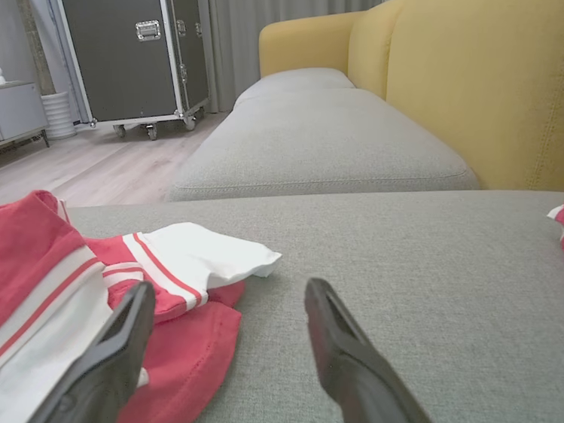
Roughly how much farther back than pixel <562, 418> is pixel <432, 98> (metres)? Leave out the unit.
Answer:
0.82
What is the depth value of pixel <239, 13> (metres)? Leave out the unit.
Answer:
3.42
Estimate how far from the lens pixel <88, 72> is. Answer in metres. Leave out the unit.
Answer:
2.53
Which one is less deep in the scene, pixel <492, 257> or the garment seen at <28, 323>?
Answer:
garment seen at <28, 323>
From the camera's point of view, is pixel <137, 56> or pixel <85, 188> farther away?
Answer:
pixel <137, 56>
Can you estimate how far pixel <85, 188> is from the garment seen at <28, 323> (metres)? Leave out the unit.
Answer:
1.81
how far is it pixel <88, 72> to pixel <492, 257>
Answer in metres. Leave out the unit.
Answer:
2.86
